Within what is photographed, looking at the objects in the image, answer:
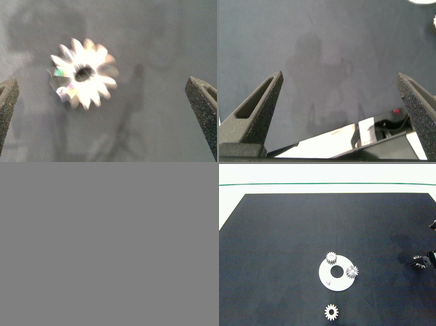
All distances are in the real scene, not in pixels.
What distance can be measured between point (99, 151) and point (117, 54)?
9.9 centimetres

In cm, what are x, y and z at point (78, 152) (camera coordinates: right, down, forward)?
(-3.0, 7.1, 20.7)

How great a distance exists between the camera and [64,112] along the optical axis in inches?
7.57

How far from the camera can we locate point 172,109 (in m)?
0.22

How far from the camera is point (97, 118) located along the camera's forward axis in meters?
0.20

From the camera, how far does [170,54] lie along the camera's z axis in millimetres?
206

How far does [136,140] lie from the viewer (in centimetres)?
22.1

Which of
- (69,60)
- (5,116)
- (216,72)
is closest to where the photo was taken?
(5,116)

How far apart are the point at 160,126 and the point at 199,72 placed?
0.07 metres

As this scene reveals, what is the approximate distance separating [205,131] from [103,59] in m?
0.09

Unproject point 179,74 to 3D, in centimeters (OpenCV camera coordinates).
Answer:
(6.7, -0.6, 21.4)

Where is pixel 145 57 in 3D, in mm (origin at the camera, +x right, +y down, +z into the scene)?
(32, -21, 200)

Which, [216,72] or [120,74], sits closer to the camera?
[120,74]

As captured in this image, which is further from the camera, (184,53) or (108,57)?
(184,53)

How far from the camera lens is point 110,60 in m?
0.17

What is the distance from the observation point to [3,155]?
0.19 meters

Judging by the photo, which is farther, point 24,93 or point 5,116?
point 24,93

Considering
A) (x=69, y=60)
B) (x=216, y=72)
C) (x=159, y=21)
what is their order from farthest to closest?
(x=216, y=72), (x=159, y=21), (x=69, y=60)

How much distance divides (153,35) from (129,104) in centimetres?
6.7

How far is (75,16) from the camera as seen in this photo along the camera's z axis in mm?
174

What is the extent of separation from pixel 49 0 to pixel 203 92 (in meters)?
0.13

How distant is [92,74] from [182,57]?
0.09 meters

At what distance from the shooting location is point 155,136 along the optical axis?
226 mm
